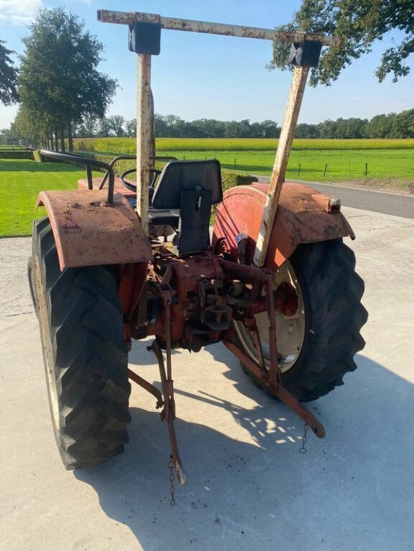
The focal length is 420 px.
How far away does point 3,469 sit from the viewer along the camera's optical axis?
244 centimetres

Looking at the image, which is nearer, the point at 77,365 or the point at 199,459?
the point at 77,365

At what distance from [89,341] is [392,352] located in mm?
3054

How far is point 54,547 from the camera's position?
2002 millimetres

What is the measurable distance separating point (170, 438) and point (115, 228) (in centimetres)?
117

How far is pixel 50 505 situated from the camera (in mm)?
2229

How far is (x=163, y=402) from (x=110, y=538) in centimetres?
75

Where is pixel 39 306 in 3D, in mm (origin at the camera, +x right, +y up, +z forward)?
(-1152, -211, 2910)

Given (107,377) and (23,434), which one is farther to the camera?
(23,434)

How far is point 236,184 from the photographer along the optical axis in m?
14.4

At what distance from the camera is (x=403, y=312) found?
16.1ft

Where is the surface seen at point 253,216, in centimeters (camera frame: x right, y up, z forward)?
(32, 40, 289)

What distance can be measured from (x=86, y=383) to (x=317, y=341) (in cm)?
140

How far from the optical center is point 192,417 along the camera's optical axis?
2.97 meters

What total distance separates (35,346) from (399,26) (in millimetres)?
15412

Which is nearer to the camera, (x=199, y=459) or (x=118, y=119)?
(x=199, y=459)

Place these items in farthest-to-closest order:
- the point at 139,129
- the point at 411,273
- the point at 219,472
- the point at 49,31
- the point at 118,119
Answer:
the point at 118,119 → the point at 49,31 → the point at 411,273 → the point at 219,472 → the point at 139,129

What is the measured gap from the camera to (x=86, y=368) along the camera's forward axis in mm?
2053

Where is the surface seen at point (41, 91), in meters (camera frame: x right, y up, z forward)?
(-13.98, 15.61, 35.75)

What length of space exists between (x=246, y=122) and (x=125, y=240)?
257ft

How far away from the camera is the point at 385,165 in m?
30.9

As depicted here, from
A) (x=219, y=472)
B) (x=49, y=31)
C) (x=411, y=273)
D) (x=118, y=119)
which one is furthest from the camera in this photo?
(x=118, y=119)

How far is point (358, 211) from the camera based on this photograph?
12.1 metres
